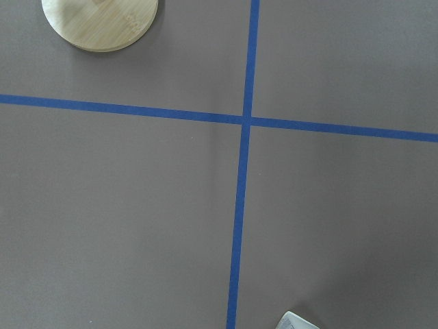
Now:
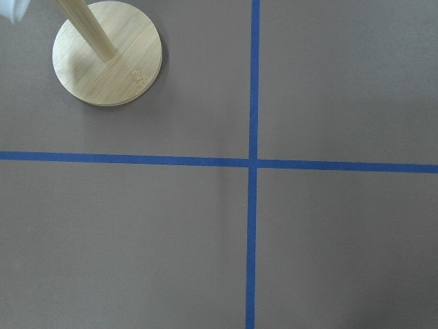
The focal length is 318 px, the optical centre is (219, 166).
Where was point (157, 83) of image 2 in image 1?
[151, 31]
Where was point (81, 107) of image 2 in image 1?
[70, 51]
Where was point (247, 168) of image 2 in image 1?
[240, 126]
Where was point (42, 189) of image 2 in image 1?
[27, 135]
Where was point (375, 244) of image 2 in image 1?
[362, 207]
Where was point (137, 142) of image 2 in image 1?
[128, 91]
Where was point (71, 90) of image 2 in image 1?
[60, 32]
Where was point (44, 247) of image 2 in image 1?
[28, 194]
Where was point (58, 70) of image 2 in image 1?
[47, 10]
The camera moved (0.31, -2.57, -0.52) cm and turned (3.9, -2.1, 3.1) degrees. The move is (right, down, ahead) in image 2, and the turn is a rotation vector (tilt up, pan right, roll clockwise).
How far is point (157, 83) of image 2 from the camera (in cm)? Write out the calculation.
In image 1: (151, 31)
Lens distortion: small
Corrected for the turn = (151, 31) rotated by (-3.9, 2.1, -3.1) degrees = (158, 60)
Shift in y = 60 - 83 = -23 px
Pixels from centre = 60 - 166 = -106 px
Depth = (focal length · move down - pixels from centre · move ahead) / shift = (318 · (-2.57) - (-106) · (-0.52)) / (-23) = (-817.26 - 55.12) / (-23) = -872.38 / (-23) = 37.9 cm
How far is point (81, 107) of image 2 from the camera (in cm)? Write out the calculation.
In image 1: (70, 51)
Lens distortion: small
Corrected for the turn = (70, 51) rotated by (-3.9, 2.1, -3.1) degrees = (82, 84)
Shift in y = 84 - 107 = -23 px
Pixels from centre = 84 - 166 = -82 px
Depth = (focal length · move down - pixels from centre · move ahead) / shift = (318 · (-2.57) - (-82) · (-0.52)) / (-23) = (-817.26 - 42.64) / (-23) = -859.9 / (-23) = 37.4 cm
